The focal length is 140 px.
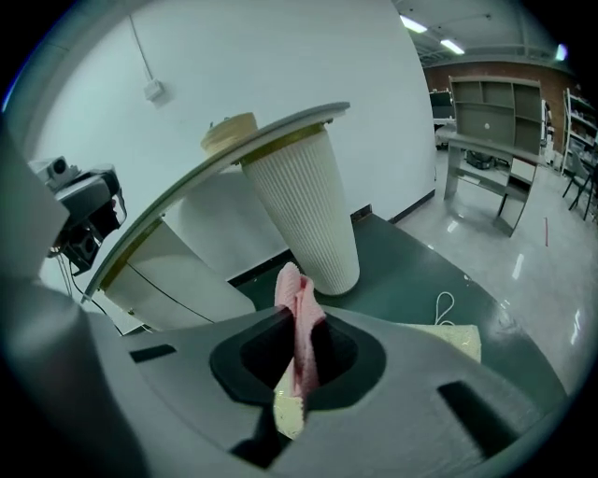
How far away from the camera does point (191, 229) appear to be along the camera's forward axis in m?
0.734

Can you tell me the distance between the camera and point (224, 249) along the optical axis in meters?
0.869

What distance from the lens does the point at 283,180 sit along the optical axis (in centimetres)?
33.1

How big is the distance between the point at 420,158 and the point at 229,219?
168.5cm

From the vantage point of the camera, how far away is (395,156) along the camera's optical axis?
2.940 feet

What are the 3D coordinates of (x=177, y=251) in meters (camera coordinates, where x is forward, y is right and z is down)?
(0.455, -0.490, 0.067)

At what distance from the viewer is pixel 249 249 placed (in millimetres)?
926

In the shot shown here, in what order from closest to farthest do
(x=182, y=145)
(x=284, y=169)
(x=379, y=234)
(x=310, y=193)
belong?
(x=284, y=169)
(x=310, y=193)
(x=182, y=145)
(x=379, y=234)

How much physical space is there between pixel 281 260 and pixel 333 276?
547mm

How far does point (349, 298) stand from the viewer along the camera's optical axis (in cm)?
66.2

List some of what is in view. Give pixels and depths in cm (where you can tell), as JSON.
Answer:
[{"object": "crumpled pink cloth", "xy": [301, 326]}, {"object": "white ribbed pedestal", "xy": [305, 205], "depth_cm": 37.7}]

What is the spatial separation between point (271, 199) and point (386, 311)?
0.673 m

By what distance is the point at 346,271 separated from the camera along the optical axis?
58.9 cm

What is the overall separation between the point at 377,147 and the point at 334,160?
2.465ft

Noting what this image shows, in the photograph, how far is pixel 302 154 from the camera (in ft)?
0.988

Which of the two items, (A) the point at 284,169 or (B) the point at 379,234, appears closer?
(A) the point at 284,169

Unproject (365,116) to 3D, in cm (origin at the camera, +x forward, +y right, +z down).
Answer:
(69.0, 41.6, -75.8)

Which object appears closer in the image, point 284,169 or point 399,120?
point 284,169
